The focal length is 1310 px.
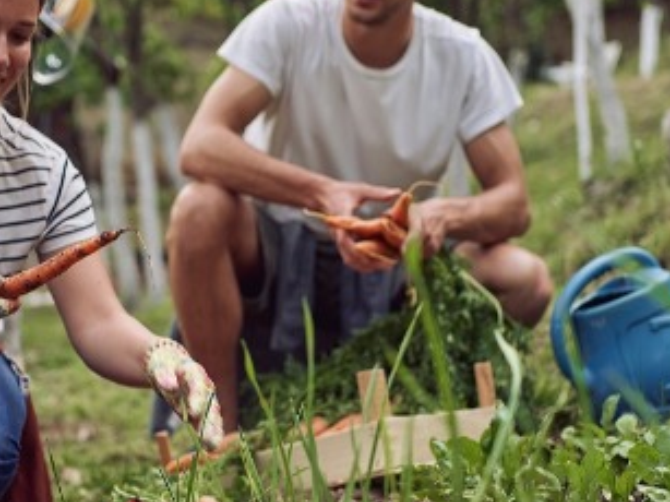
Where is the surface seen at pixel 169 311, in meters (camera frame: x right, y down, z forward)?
(-1.39, 0.50, 10.94)

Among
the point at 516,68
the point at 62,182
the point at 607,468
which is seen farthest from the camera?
the point at 516,68

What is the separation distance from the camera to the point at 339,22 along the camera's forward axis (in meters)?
3.90

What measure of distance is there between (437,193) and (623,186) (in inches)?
162

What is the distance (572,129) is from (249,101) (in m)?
11.8

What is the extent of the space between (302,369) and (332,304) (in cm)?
36

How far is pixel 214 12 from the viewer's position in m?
20.4

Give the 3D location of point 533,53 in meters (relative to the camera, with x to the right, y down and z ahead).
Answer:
(4.03, -4.01, 26.68)

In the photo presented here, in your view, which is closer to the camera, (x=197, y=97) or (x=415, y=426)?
(x=415, y=426)

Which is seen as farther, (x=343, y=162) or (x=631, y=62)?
(x=631, y=62)

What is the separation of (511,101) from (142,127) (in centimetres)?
1071

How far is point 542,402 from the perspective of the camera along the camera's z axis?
12.6 ft

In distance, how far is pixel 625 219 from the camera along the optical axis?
21.5 ft

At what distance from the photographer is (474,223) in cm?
370

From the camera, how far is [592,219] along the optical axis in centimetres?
780

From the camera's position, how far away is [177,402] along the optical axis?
90.5 inches

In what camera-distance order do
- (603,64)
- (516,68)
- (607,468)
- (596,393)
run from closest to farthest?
(607,468) → (596,393) → (603,64) → (516,68)

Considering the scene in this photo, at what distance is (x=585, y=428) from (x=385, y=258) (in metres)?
1.05

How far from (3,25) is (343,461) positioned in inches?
48.1

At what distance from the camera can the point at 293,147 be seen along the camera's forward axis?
3971 mm

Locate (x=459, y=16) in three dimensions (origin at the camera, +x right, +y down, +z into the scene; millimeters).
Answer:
(1173, -2218, 12367)

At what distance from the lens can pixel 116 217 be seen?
1515 centimetres

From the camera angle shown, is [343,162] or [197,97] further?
[197,97]
